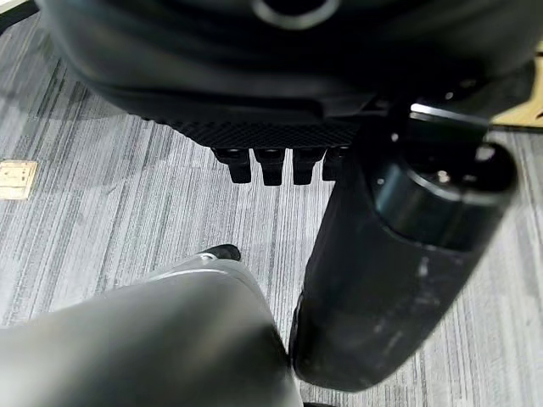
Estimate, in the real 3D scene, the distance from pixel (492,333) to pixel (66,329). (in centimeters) 76.0cm
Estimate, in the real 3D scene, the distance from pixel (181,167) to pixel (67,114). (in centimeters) 40.7cm
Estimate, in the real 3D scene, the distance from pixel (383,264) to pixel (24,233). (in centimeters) 92.4cm
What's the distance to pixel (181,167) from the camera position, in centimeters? 71.0cm
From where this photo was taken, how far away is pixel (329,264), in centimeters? 6.0cm
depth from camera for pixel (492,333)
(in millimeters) 570mm
